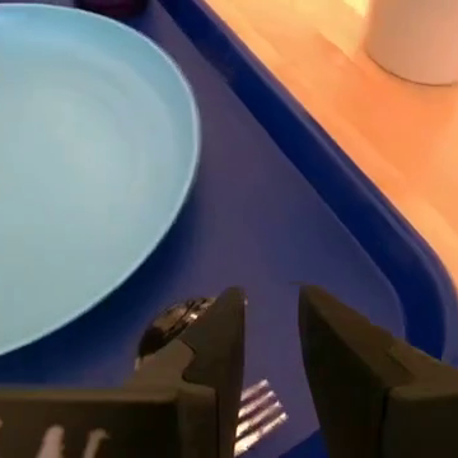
1. Required end-effector translation to the plate at pixel (x=12, y=121) in mm? A rough figure will do.
154 millimeters to the left, 29 millimeters up and 178 millimeters forward, relative to the hand.
2. How far does the hand need to go straight ahead to be even with the tray at pixel (x=288, y=222) in mm? A rough figure will do.
134 millimeters or so.
3. how much to nudge the hand left or right for the tray at pixel (x=288, y=222)
(in mm) A rough figure will do.
Approximately 24 millimeters to the right.
4. Robot, how far forward along the tool axis is the fork at pixel (x=262, y=415) from your fingertips in mm? A rough figure will do.
About 50 millimeters along the axis.
5. Can you confirm the jaws are lined up with the fork at pixel (x=262, y=415) to within 40 millimeters? Write 1 for yes and 0 for no.
0
